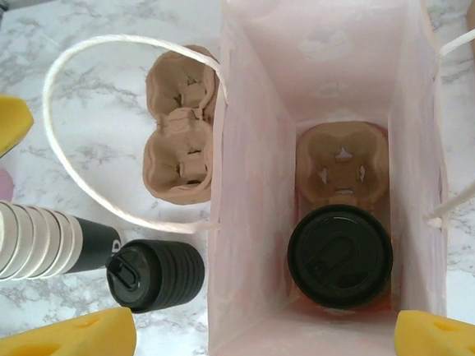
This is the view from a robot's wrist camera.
If the camera had to face the cardboard carrier at pixel [341, 160] squarely, which way would it rotate, right or left?
Answer:
right
In a list sorted by increasing x-coordinate, would an object exactly at the image centre come after or before the cardboard carrier at pixel [341, 160]?
Answer:
before
